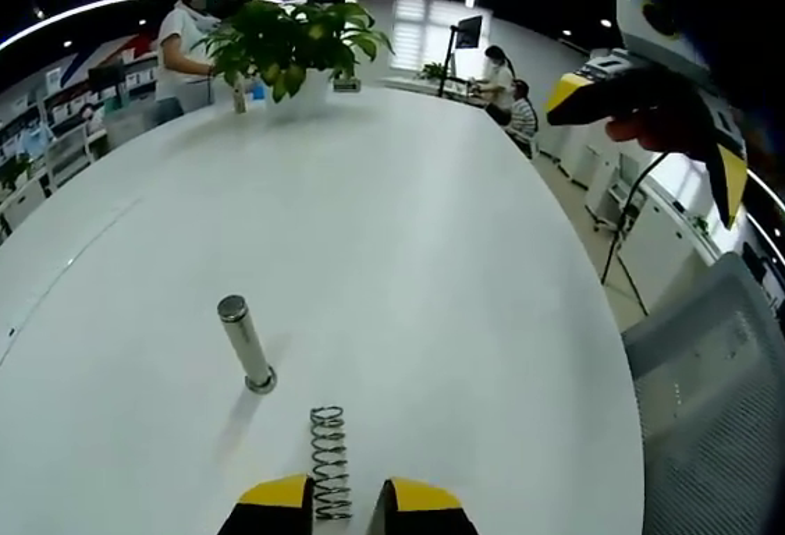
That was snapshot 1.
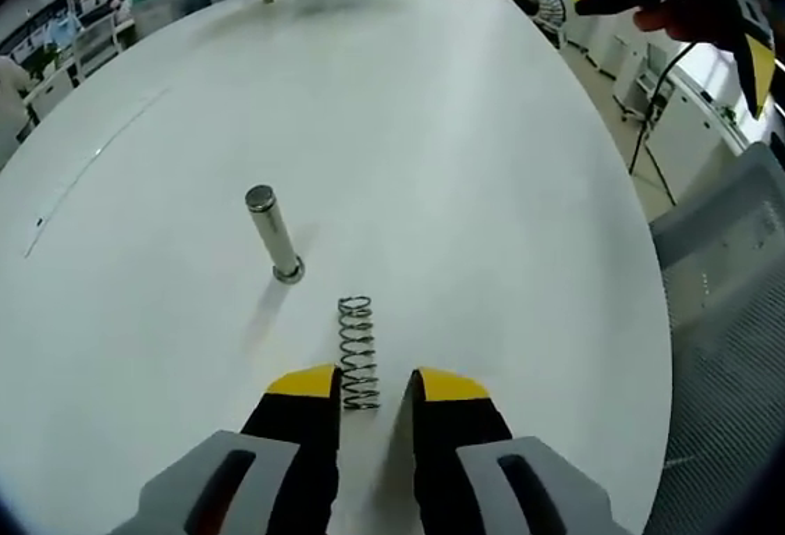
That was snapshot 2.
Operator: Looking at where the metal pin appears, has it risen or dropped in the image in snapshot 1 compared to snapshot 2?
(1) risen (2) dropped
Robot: (2)
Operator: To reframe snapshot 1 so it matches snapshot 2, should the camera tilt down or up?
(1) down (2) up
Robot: (1)
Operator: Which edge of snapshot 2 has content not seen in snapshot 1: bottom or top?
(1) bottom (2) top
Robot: (1)
